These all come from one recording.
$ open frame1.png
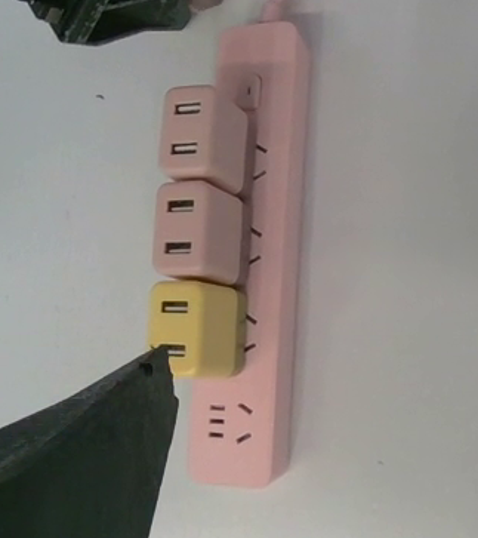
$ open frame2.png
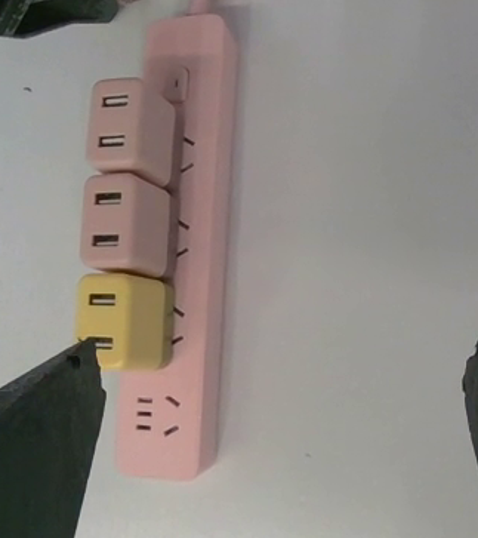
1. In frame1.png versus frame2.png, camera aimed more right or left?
left
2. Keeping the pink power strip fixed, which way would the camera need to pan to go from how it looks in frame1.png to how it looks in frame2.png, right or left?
right
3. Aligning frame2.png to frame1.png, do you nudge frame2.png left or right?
right
